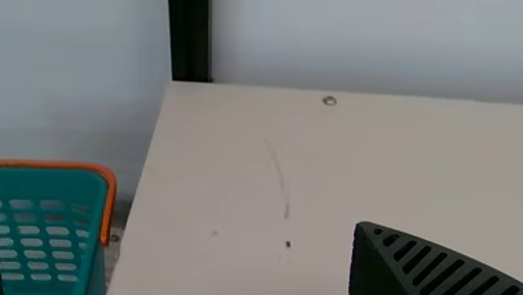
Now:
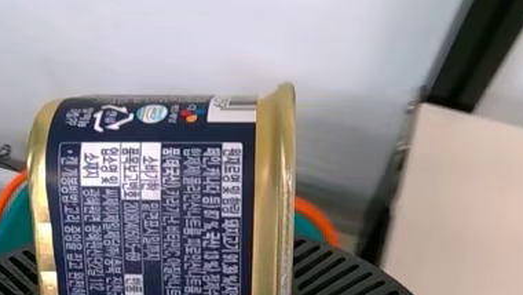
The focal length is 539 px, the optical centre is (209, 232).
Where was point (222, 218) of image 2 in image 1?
out of view
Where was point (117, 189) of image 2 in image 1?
out of view
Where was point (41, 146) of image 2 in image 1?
moved
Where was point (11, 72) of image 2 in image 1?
out of view
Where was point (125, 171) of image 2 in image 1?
out of view
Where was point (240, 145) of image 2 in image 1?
out of view
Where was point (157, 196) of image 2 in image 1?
out of view
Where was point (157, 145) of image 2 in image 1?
out of view
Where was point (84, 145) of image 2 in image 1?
out of view
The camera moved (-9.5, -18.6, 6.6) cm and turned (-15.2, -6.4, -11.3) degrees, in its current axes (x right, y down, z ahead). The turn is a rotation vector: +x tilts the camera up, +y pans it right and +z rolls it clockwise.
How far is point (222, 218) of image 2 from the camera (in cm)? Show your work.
Same point in image 1: out of view, so can't triangulate
Depth by eye ~ 9.5 cm
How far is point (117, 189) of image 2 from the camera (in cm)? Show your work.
Same point in image 1: out of view, so can't triangulate
Depth by eye ~ 9.6 cm
